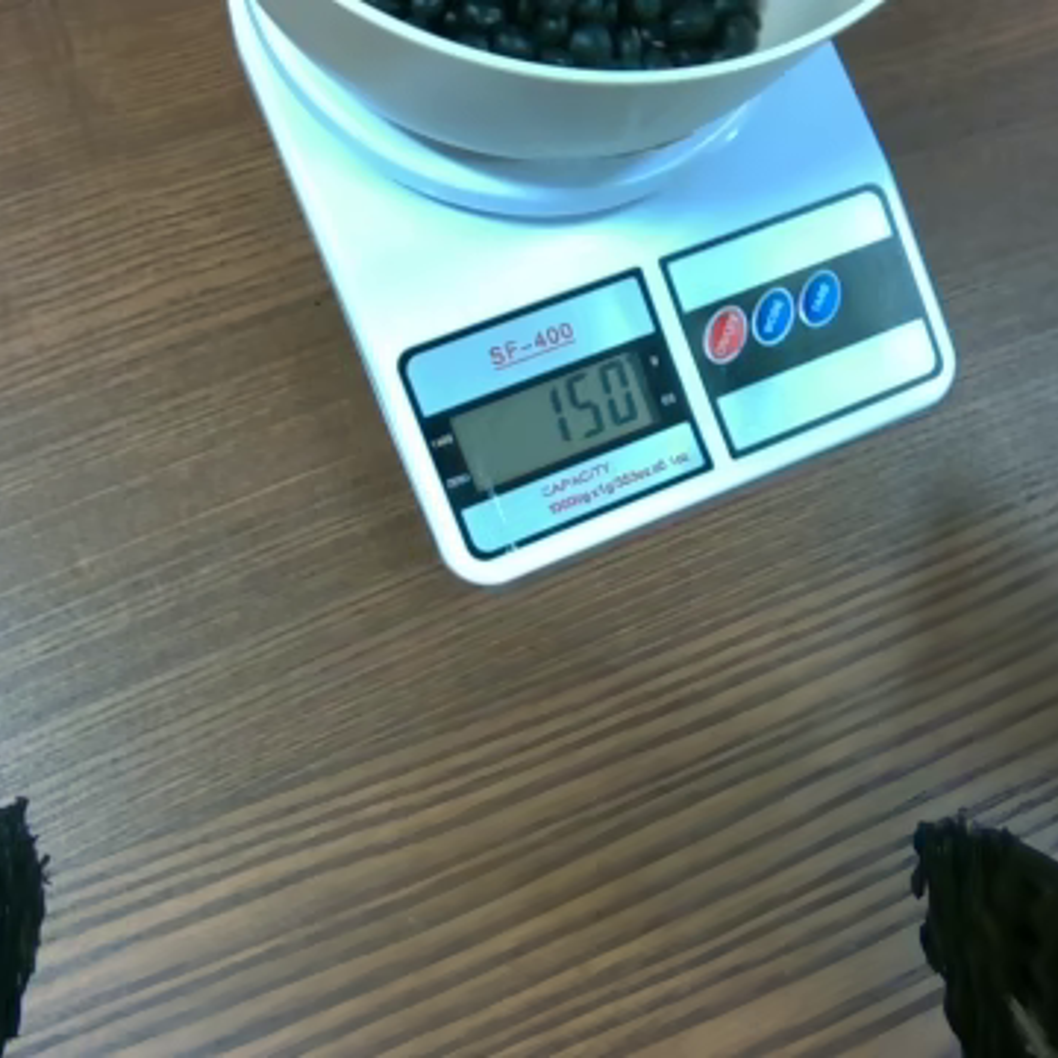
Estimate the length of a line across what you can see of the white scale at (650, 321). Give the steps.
Real span ≈ 14.9 cm
Edges: (342, 302), (855, 97)
Apparent span = √((855 - 342)² + (302 - 97)²) = 552 px
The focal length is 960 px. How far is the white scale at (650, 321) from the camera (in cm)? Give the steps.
Distance from the camera = focal length × real span / apparent span = 960 × 14.9 / 552 = 25.9 cm
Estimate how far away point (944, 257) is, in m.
0.281
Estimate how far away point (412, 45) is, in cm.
15.7
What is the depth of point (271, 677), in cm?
24.2
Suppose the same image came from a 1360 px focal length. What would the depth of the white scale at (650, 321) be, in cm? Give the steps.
Distance from the camera = focal length × real span / apparent span = 1360 × 14.9 / 552 = 36.7 cm
